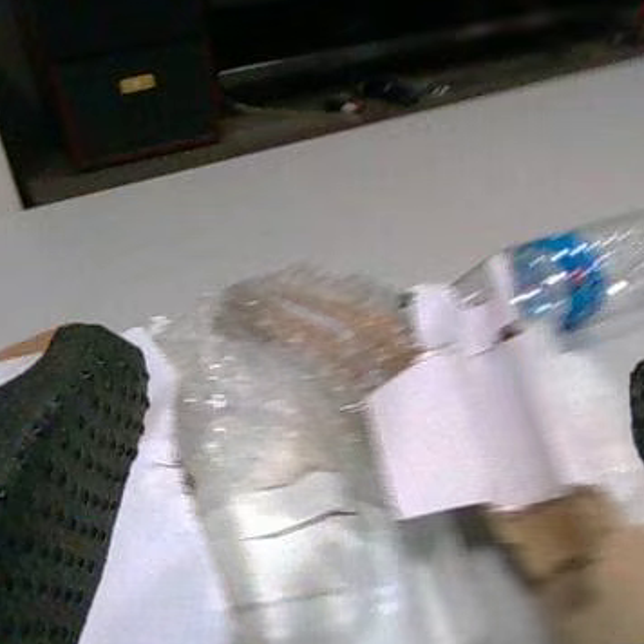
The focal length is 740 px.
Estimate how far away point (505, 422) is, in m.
0.232
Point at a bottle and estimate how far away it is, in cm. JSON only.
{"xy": [612, 268], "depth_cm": 37.7}
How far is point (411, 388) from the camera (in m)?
0.226
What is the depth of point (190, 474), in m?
0.231
